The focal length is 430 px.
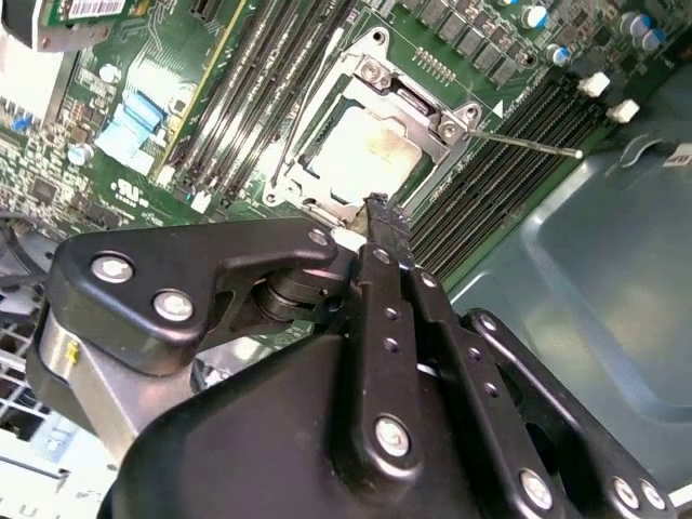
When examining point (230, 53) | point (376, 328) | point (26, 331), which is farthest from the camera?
point (26, 331)

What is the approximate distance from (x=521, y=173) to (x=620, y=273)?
7.0cm

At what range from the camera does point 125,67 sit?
0.194 meters

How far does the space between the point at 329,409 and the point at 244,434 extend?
1.6 cm

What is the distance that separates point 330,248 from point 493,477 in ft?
0.216

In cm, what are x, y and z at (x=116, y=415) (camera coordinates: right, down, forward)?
(-3.5, 2.4, 6.5)

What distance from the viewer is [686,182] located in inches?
6.52

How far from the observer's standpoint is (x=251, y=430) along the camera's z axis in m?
0.061

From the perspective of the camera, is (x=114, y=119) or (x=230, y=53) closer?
(x=230, y=53)

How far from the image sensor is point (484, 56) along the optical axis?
0.185 metres

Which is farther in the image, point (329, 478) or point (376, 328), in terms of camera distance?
point (376, 328)

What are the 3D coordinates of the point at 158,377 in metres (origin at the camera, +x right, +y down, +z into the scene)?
(-0.031, 0.020, 0.071)

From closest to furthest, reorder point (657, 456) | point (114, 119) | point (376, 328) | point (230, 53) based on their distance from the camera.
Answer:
point (376, 328), point (657, 456), point (230, 53), point (114, 119)

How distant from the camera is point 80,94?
20.0cm

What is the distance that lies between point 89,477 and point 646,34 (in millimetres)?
341

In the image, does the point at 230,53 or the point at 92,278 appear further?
the point at 230,53

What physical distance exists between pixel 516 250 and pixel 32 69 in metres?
0.246

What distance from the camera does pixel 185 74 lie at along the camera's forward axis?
0.196 m

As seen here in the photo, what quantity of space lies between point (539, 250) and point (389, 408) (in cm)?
17.7

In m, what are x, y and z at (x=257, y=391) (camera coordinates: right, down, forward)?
(-0.014, 0.021, 0.068)

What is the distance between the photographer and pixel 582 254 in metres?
0.192

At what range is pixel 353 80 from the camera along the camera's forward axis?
7.45 inches

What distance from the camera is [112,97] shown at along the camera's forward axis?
0.201 meters
